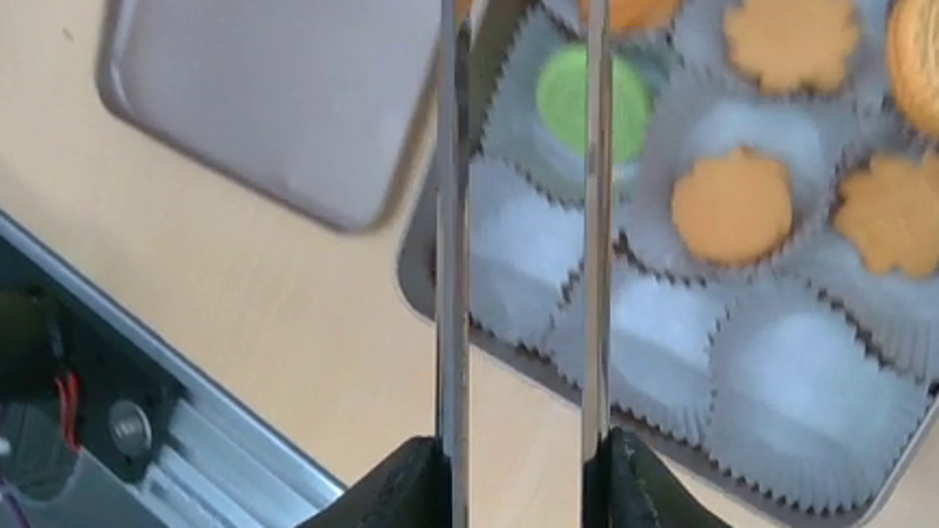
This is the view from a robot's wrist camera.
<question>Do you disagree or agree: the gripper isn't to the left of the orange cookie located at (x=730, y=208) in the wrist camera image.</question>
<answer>disagree</answer>
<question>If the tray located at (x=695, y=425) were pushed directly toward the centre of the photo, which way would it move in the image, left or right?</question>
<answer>left</answer>
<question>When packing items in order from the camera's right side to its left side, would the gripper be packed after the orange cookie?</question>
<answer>yes</answer>
